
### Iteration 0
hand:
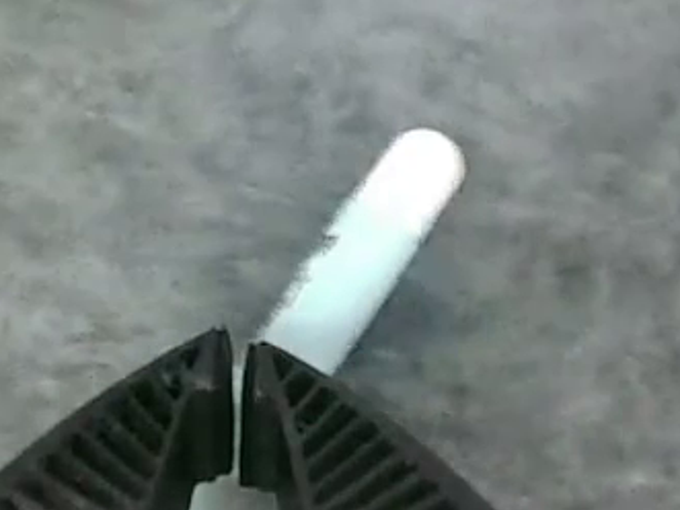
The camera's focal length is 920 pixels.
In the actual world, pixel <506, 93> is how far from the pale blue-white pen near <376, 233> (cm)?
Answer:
3.1 cm.
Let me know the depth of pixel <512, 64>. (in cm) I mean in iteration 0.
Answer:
14.5 cm.

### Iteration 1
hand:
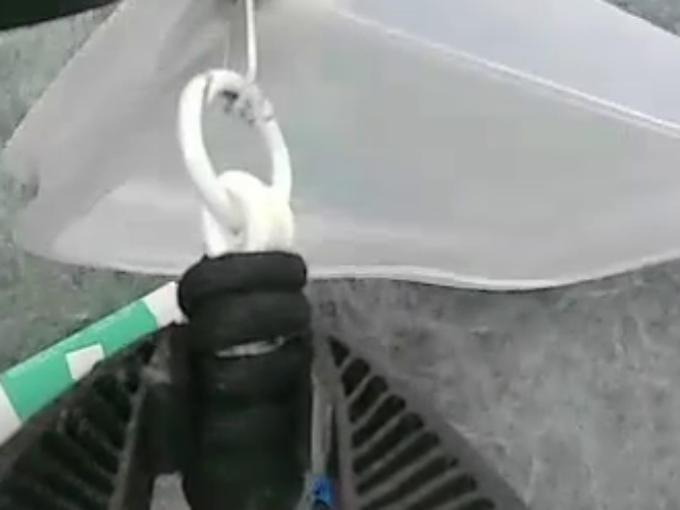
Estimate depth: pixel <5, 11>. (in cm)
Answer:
10.5 cm.
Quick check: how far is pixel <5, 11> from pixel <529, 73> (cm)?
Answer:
10.7 cm.

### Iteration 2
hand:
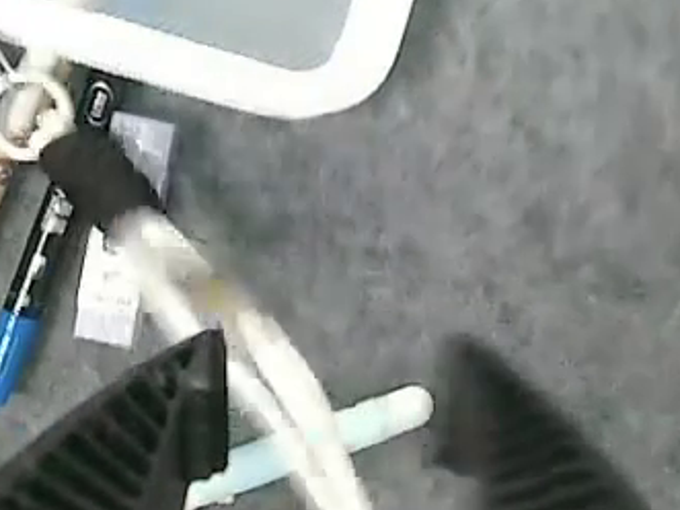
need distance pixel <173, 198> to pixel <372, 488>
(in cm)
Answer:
10.1 cm.
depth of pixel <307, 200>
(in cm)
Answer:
25.8 cm.
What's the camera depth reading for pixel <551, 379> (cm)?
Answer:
27.6 cm.
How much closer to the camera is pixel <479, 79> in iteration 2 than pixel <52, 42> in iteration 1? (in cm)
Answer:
4.3 cm.

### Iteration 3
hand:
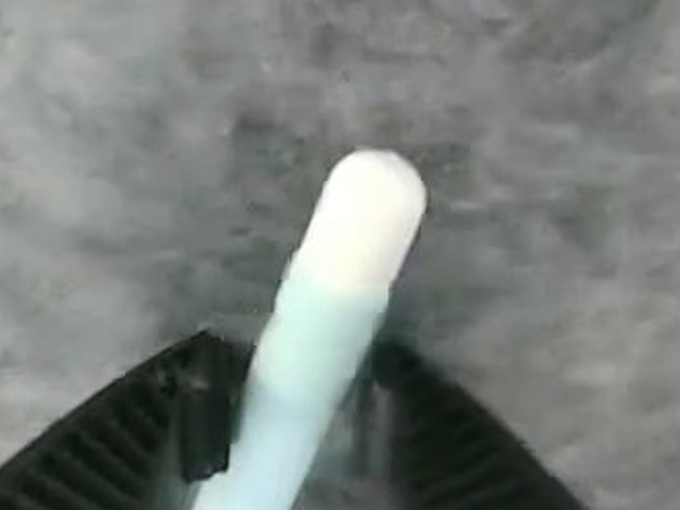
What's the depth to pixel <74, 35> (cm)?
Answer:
9.9 cm.
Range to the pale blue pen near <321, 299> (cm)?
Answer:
10.2 cm.
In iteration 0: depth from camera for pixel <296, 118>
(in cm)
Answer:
14.2 cm.
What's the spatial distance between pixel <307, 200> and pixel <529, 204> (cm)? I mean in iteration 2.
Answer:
6.5 cm.

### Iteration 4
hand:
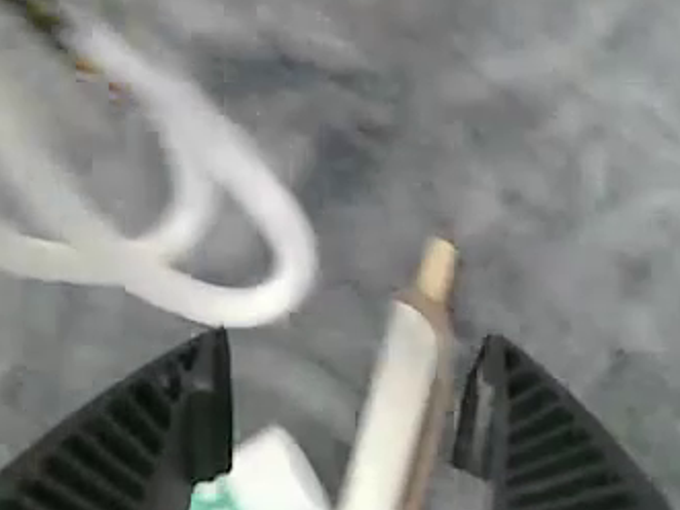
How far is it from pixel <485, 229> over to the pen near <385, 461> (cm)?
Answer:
4.9 cm.
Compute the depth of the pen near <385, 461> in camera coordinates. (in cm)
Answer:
17.7 cm.

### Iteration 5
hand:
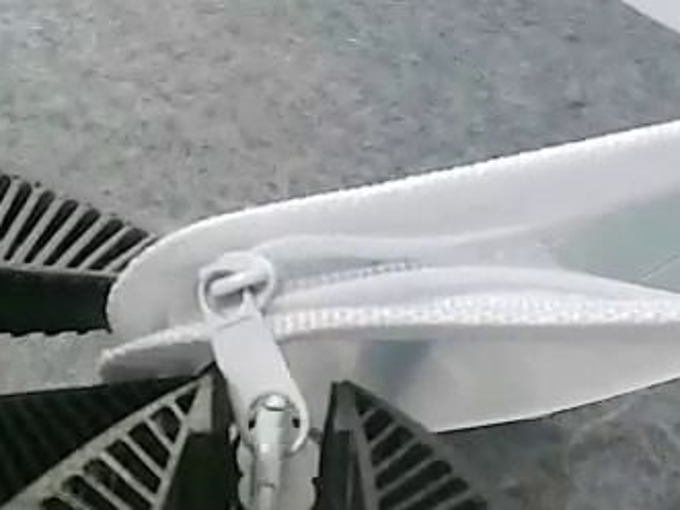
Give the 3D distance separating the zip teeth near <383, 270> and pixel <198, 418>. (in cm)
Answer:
3.5 cm.
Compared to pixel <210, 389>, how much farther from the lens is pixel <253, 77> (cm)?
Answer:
31.5 cm.
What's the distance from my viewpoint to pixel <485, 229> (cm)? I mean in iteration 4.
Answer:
18.5 cm.
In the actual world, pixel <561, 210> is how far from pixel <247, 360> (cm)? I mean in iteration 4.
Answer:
6.9 cm.
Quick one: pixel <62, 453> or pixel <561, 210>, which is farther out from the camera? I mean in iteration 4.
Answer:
Pixel <561, 210>.
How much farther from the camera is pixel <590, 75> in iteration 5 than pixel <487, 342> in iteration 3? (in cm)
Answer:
34.6 cm.
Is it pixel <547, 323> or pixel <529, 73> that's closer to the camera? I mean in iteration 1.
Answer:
Pixel <529, 73>.
